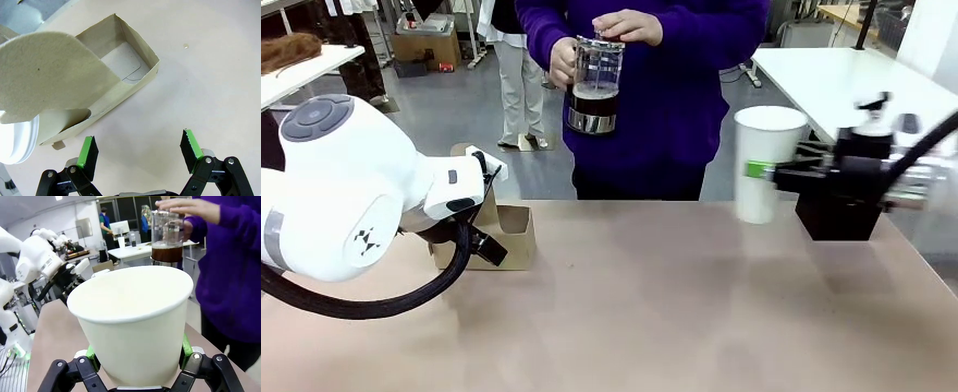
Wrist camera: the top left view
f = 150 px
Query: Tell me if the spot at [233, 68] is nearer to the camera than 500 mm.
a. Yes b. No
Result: a. Yes
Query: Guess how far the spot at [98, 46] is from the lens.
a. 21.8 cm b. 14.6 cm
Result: a. 21.8 cm
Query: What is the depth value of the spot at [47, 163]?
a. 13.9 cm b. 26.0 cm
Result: b. 26.0 cm
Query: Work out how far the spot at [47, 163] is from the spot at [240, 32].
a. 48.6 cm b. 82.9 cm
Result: a. 48.6 cm
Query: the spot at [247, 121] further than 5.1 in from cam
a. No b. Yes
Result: b. Yes
